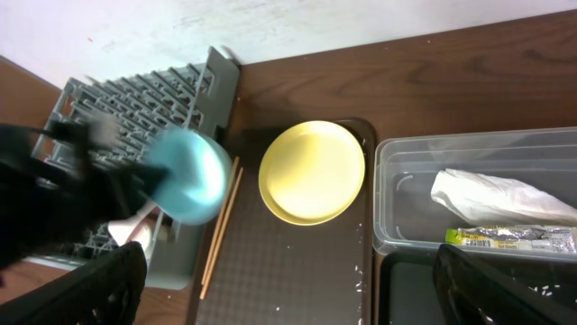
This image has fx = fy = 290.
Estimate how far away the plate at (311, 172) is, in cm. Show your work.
Real size: about 18.6 cm
Edges: (259, 173), (363, 173)
Size in pixels = 363 - 259 = 104 px
Depth = focal length * real size / size in pixels = 290 * 18.6 / 104 = 51.9 cm
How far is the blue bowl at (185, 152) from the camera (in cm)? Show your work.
Real size: about 12.6 cm
Edges: (174, 218), (198, 132)
Size in pixels = sqrt((198 - 174)^2 + (218 - 132)^2) = 89 px
Depth = focal length * real size / size in pixels = 290 * 12.6 / 89 = 41.1 cm
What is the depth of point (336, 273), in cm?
42.9
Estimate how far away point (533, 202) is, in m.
0.352
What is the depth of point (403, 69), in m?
0.519
